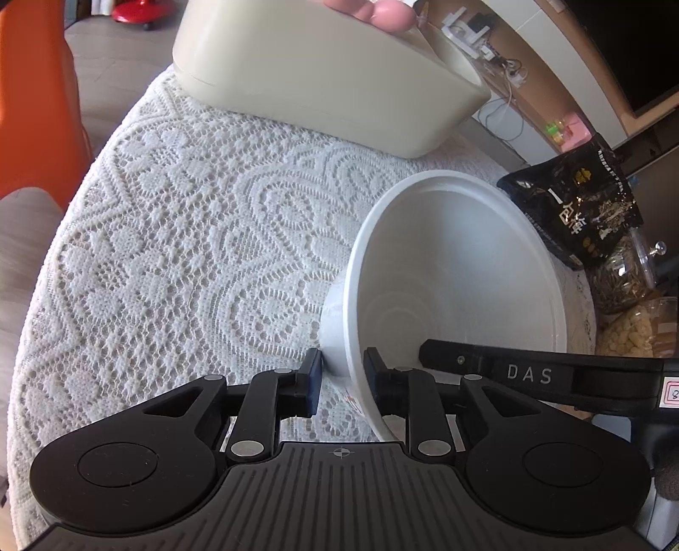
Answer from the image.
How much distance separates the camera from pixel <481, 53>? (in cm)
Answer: 132.0 centimetres
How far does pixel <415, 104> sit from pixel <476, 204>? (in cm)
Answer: 10.2 centimetres
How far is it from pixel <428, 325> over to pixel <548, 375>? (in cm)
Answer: 8.6 centimetres
